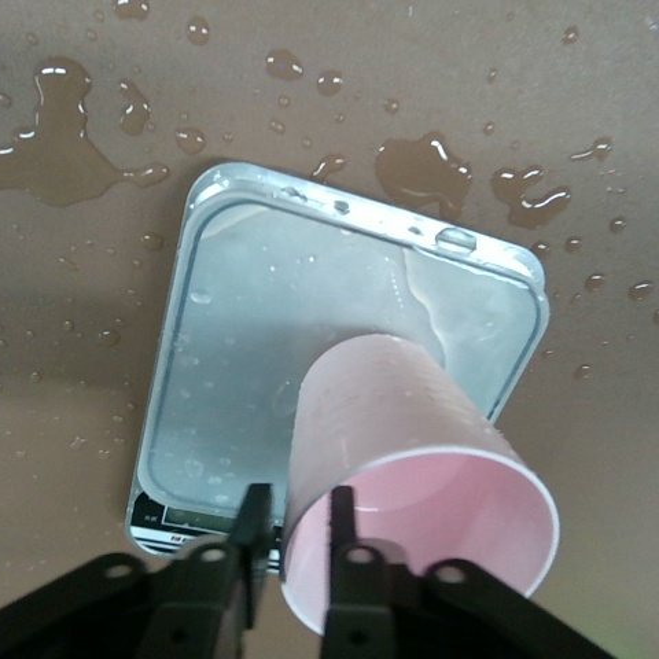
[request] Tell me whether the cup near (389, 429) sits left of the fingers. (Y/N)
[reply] N.
